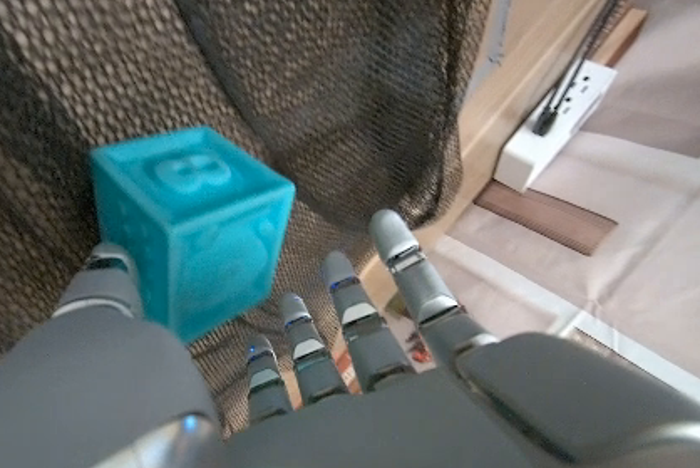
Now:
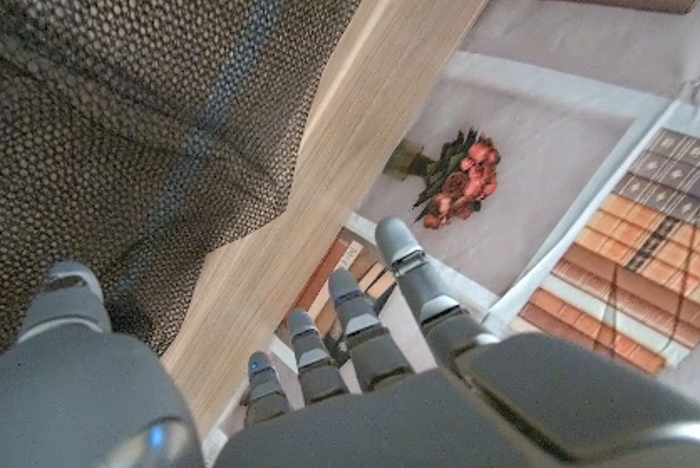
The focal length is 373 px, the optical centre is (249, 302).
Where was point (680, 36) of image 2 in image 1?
[585, 269]
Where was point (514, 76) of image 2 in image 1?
[481, 266]
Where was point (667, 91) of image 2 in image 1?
[577, 303]
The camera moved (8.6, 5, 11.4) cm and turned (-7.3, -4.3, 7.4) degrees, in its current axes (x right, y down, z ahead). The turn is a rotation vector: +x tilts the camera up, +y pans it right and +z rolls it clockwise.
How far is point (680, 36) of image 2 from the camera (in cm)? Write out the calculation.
Same point in image 1: (585, 269)
Lens distortion: small, but non-square pixels can throw off triangulation
Depth by eye: about 30.3 cm
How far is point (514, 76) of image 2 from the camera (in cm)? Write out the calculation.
Same point in image 1: (481, 266)
Lens distortion: small, but non-square pixels can throw off triangulation
Depth by eye: about 36.4 cm
